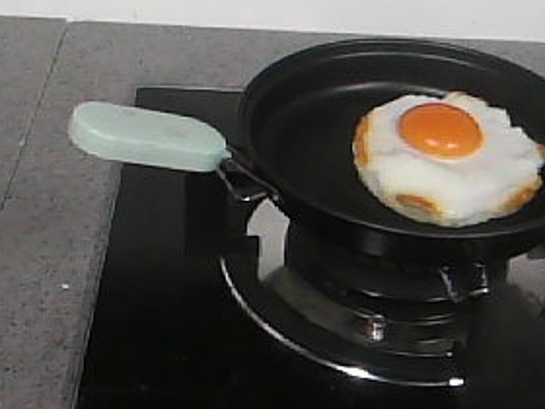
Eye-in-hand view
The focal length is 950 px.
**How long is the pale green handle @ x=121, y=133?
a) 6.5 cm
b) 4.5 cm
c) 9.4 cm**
a

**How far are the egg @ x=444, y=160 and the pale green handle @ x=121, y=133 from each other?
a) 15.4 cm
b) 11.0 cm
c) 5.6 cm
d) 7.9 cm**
a

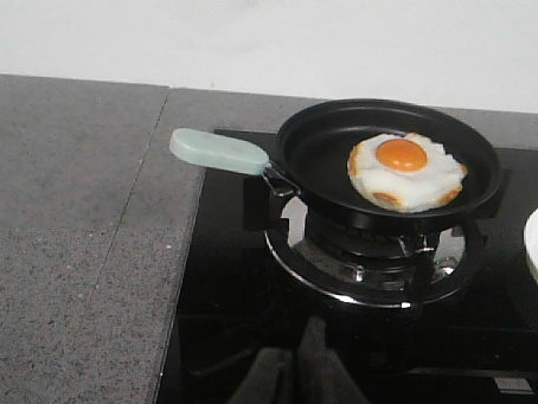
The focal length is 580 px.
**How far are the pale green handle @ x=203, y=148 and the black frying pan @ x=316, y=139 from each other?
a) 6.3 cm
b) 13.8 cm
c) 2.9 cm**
b

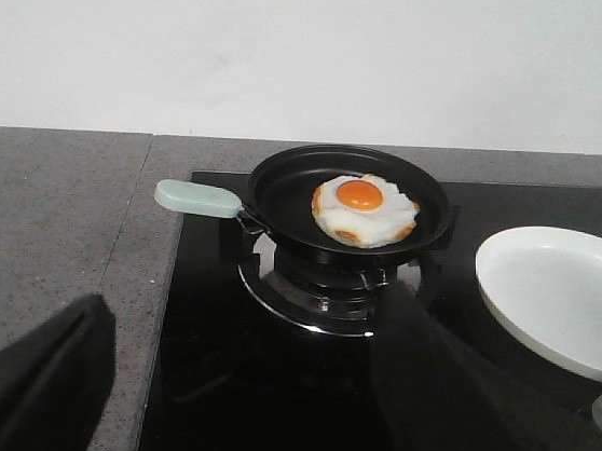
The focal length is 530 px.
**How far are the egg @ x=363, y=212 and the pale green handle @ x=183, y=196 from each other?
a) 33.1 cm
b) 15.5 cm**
b

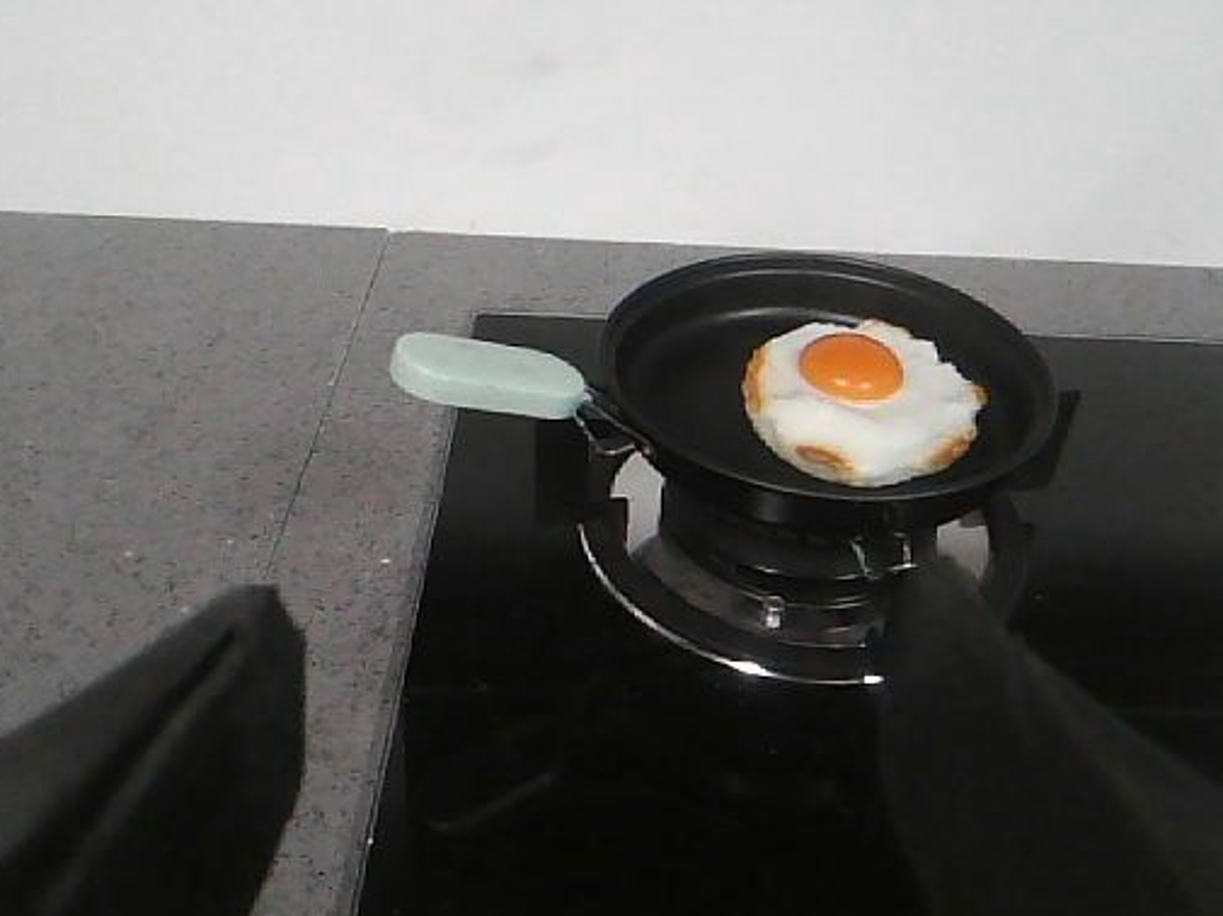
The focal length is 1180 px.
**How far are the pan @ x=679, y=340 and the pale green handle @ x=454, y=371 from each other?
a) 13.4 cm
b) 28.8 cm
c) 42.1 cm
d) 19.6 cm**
a

